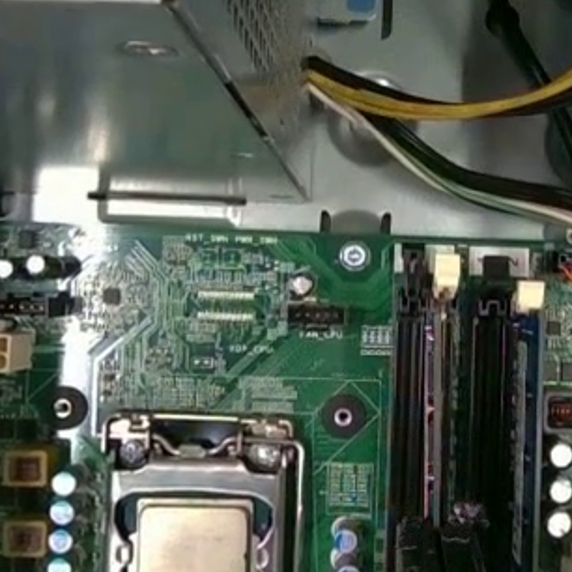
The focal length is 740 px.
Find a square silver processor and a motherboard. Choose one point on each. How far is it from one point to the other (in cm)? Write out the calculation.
Square silver processor: pixel (193, 541), depth ≈ 19.2 cm
Motherboard: pixel (85, 442), depth ≈ 19.7 cm
Difference across the image ≈ 3.9 cm
Depth difference = 19.7 - 19.2 = 0.5 cm
Total distance = √(difference across the image² + depth difference²) = √(3.9² + 0.5²) = 3.9 cm
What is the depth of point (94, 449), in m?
0.196
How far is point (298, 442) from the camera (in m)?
0.197
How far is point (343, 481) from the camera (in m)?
0.200
